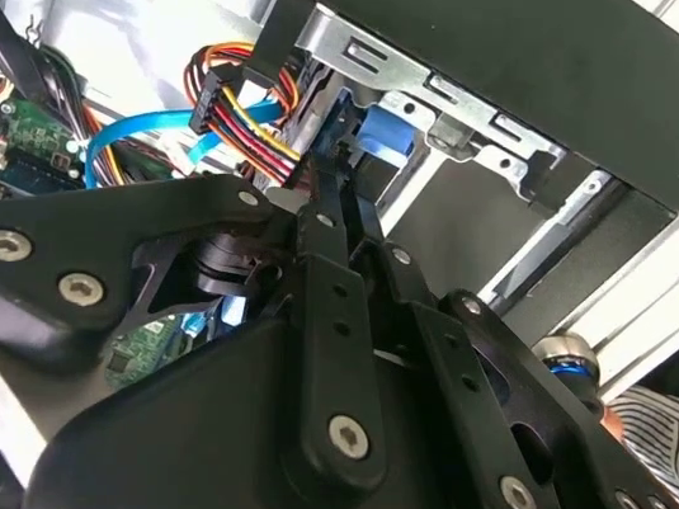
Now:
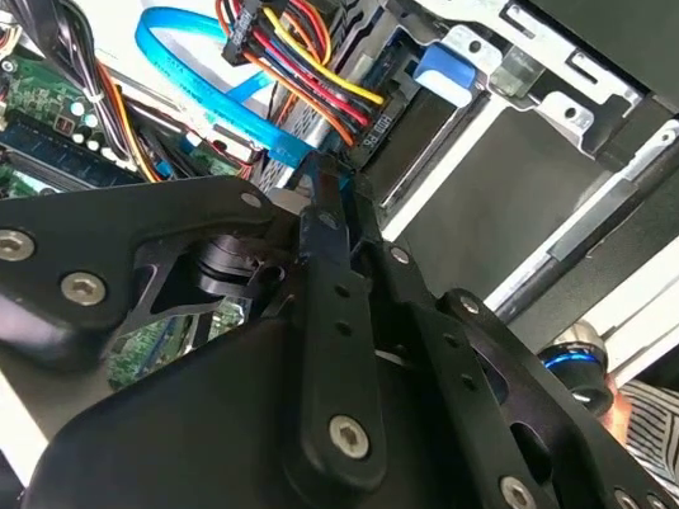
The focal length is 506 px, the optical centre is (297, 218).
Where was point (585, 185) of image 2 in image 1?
[526, 228]
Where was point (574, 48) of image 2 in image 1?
[495, 111]
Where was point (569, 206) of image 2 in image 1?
[512, 246]
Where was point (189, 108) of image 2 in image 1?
[172, 148]
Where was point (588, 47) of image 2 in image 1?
[506, 112]
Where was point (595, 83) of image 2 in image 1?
[519, 141]
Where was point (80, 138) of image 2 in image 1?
[76, 174]
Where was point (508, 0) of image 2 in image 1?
[429, 72]
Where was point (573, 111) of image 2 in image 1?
[507, 161]
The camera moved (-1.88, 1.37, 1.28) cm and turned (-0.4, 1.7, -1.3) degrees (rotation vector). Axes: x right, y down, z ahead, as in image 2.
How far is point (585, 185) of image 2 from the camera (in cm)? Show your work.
Match in image 1: (526, 228)
Lens distortion: small
With the camera's turn undone = (526, 228) rotated by (0.4, -1.7, 1.3) degrees = (508, 229)
Shift in x = 508 - 585 = -77 px
Pixels from centre = 508 - 297 = 211 px
Depth = (focal length × move right - pixels from centre × move ahead) / shift = (506 × (-1.88) - 211 × 1.28) / (-77) = (-951.28 - 270.08) / (-77) = -1221.36 / (-77) = 15.9 cm
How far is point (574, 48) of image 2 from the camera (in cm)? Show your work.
Match in image 1: (495, 111)
Lens distortion: small
With the camera's turn undone = (495, 111) rotated by (0.4, -1.7, 1.3) degrees = (481, 113)
Shift in x = 481 - 574 = -93 px
Pixels from centre = 481 - 297 = 184 px
Depth = (focal length × move right - pixels from centre × move ahead) / shift = (506 × (-1.88) - 184 × 1.28) / (-93) = (-951.28 - 235.52) / (-93) = -1186.8 / (-93) = 12.8 cm
